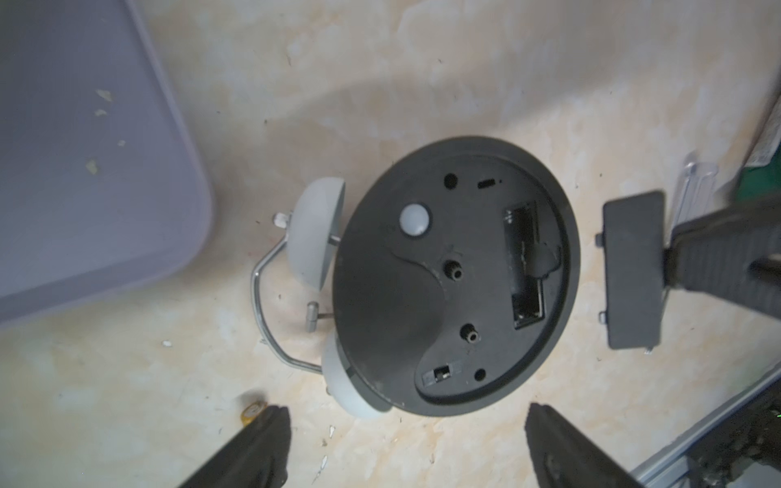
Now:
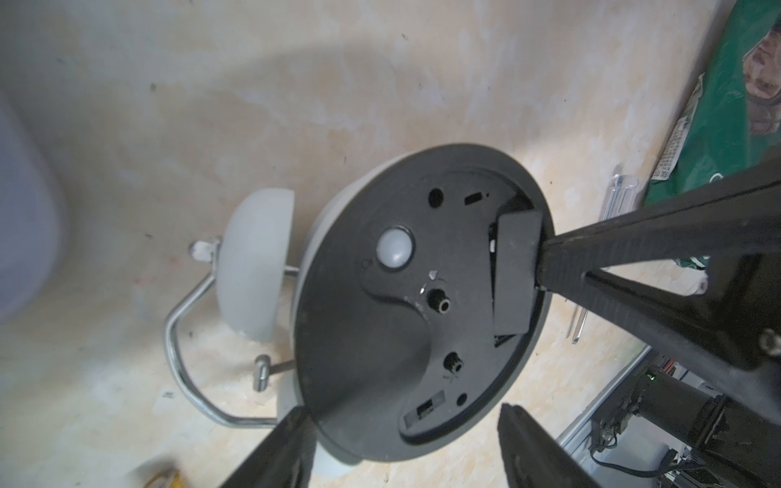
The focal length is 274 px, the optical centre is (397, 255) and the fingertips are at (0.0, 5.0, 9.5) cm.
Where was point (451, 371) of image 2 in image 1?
[467, 341]
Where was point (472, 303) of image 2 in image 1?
[488, 279]
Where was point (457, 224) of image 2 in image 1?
[471, 205]
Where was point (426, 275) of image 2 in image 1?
[443, 246]
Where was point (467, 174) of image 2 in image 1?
[480, 162]
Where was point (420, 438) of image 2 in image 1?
[437, 400]
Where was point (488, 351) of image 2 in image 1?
[507, 331]
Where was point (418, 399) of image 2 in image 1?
[434, 361]
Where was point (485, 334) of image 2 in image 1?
[503, 312]
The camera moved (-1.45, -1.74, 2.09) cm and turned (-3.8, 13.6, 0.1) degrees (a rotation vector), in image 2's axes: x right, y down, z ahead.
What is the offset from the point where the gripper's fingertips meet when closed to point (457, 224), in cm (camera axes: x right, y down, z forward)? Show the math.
Same point in image 1: (471, 205)
Lens distortion: small
Without the rotation = (471, 205) rotated by (3.8, -13.6, -0.1) degrees = (405, 188)
Parallax in x = 405 - 457 = -52 px
Pixels from centre = 405 - 397 = 8 px
Depth = (focal length * move right - pixels from centre * move ahead) / parallax = (274 * (-1.45) - 8 * 2.09) / (-52) = (-397.3 - 16.72) / (-52) = -414.02 / (-52) = 8.0 cm
Right of the camera = (x - centre x) * depth / focal length = (457 - 397) * 8.0 / 274 = 1.8 cm
Down from the camera = (y - centre y) * depth / focal length = (224 - 255) * 8.0 / 274 = -0.9 cm
From the fingertips = (right, down, depth) - fingertips = (1.8, -0.9, 8.0) - (0.0, 5.0, 9.5) = (1.8, -5.9, -1.5) cm
Between the fingers? no
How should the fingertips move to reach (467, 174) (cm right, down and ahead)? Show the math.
Same point in image 1: (480, 162)
Lens distortion: small
Without the rotation = (480, 162) rotated by (3.8, -13.6, -0.1) degrees = (414, 146)
Parallax in x = 414 - 467 = -53 px
Pixels from centre = 414 - 397 = 17 px
Depth = (focal length * move right - pixels from centre * move ahead) / parallax = (274 * (-1.45) - 17 * 2.09) / (-53) = (-397.3 - 35.53) / (-53) = -432.83 / (-53) = 8.2 cm
Right of the camera = (x - centre x) * depth / focal length = (467 - 397) * 8.2 / 274 = 2.1 cm
Down from the camera = (y - centre y) * depth / focal length = (174 - 255) * 8.2 / 274 = -2.4 cm
From the fingertips = (right, down, depth) - fingertips = (2.1, -2.4, 8.2) - (0.0, 5.0, 9.5) = (2.1, -7.4, -1.3) cm
Between the fingers? no
